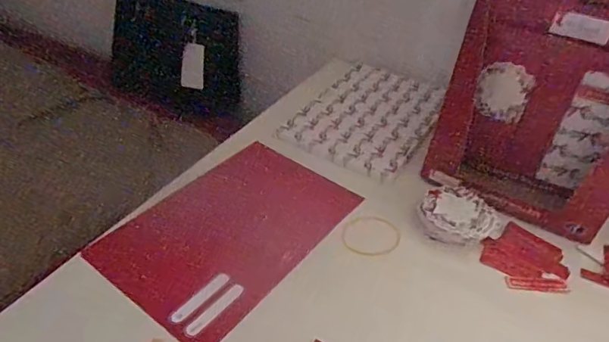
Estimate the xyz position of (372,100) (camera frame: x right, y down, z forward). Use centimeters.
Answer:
(10.5, -10.9, 71.9)

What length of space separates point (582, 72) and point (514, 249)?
20.4cm

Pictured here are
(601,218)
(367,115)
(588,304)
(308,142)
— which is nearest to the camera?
(588,304)

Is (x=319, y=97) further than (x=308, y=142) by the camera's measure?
Yes

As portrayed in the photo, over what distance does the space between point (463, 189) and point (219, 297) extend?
0.30 metres

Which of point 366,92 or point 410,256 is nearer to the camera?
point 410,256

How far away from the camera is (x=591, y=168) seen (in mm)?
514

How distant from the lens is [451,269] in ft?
1.58

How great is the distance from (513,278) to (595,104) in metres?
0.21

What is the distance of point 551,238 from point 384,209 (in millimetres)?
188

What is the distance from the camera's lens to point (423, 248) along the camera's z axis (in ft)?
1.63

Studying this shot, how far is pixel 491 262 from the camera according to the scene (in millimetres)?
490

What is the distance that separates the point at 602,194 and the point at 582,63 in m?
0.14

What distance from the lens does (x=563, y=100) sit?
518 millimetres

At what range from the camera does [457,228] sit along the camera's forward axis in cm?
49.2

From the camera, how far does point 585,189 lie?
518 millimetres

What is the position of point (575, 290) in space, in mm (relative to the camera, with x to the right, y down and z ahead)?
(272, 120, 468)

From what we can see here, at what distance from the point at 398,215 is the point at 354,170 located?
0.09m

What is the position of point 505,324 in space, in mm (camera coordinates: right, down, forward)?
(191, 146, 442)

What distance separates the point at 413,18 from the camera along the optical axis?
0.81 m

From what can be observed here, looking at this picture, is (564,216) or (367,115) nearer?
(564,216)

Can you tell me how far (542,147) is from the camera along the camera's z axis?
0.54 m

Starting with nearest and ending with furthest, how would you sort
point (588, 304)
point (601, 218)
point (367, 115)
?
point (588, 304) < point (601, 218) < point (367, 115)
